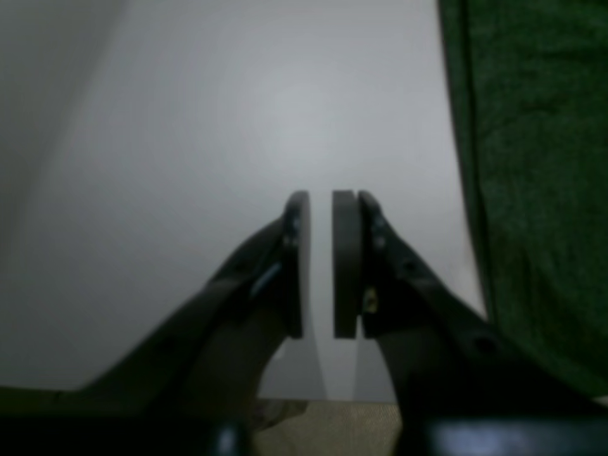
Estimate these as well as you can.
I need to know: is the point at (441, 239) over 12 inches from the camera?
No.
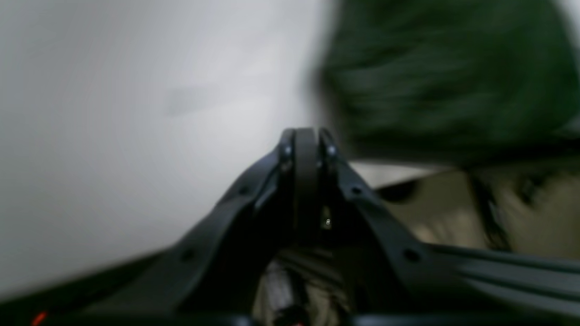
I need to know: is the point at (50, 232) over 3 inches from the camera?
Yes.
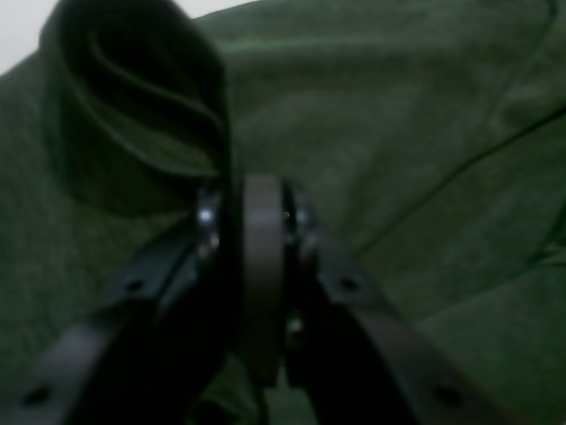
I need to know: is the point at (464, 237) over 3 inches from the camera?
Yes.
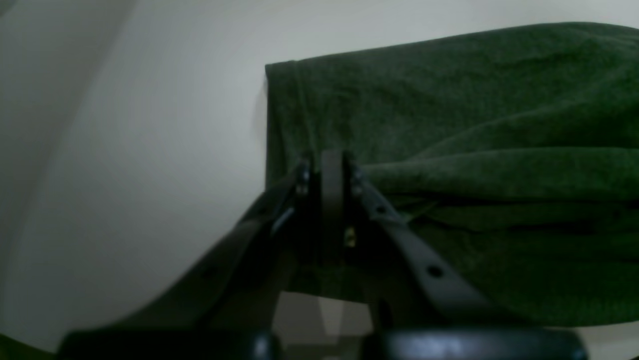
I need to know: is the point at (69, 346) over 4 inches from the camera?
No.
